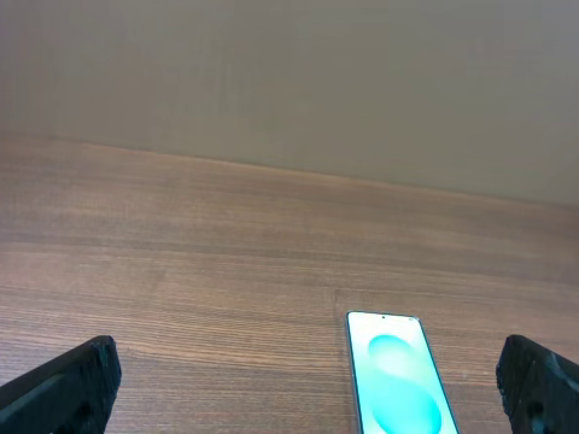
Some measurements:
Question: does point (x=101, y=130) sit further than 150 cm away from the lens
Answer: no

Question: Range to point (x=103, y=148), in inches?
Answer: 23.5 in

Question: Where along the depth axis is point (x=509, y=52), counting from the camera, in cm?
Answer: 53.4 cm

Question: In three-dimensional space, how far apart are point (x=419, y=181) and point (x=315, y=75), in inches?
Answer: 9.5 in

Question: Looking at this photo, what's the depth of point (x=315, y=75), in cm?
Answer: 55.7 cm

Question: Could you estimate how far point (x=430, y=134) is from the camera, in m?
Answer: 0.598 m

